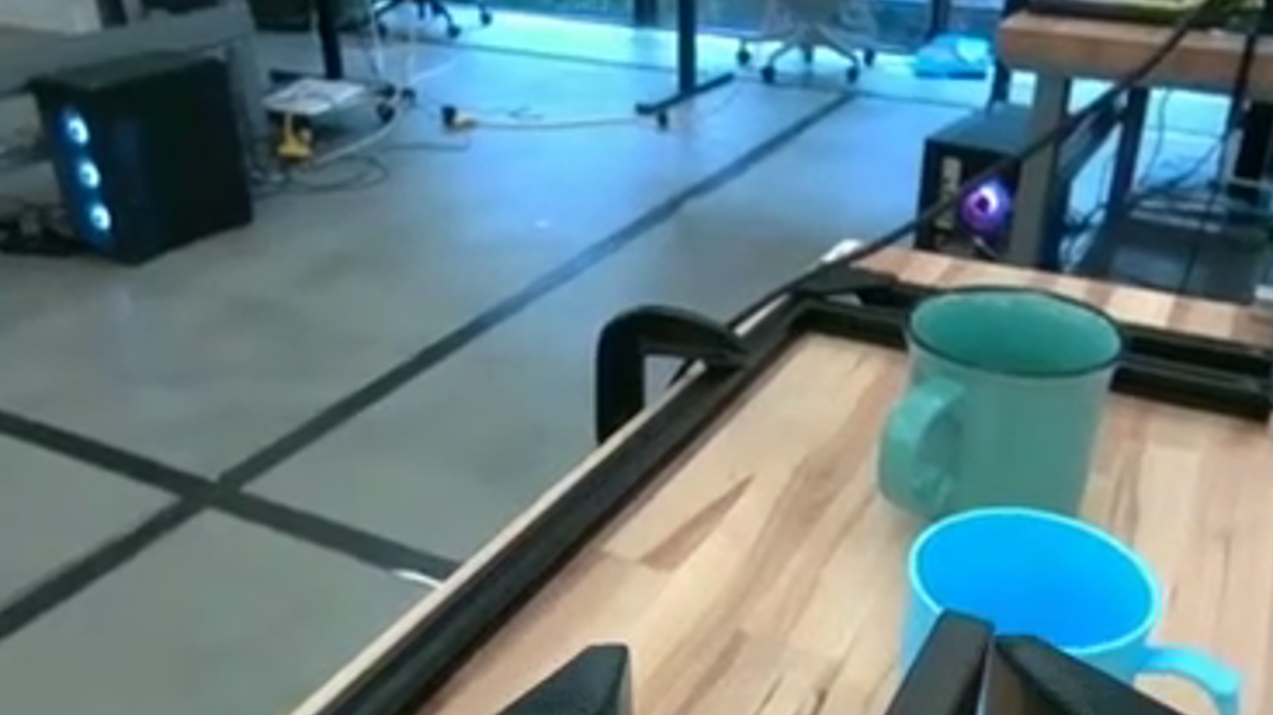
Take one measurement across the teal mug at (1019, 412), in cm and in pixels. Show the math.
Real span ≈ 9.7 cm
Edge pixels: (909, 387), (1098, 431)
Span in the image = √((1098 − 909)² + (431 − 387)²) = 194 px
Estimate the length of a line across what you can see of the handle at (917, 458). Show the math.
Real span ≈ 6.7 cm
Edge pixels: (910, 509), (929, 375)
Span in the image = √((929 − 910)² + (509 − 375)²) = 135 px
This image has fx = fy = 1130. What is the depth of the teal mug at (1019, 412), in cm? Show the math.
Distance from the camera = focal length × real span / span in the image = 1130 × 9.7 / 194 = 56.5 cm
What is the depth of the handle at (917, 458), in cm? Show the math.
Distance from the camera = focal length × real span / span in the image = 1130 × 6.7 / 135 = 56.1 cm
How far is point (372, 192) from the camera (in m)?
3.704
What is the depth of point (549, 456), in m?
2.310
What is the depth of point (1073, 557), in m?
0.424
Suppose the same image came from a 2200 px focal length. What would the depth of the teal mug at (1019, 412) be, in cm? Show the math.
Distance from the camera = focal length × real span / span in the image = 2200 × 9.7 / 194 = 110.0 cm
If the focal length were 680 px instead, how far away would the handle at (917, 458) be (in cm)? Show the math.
Distance from the camera = focal length × real span / span in the image = 680 × 6.7 / 135 = 33.7 cm
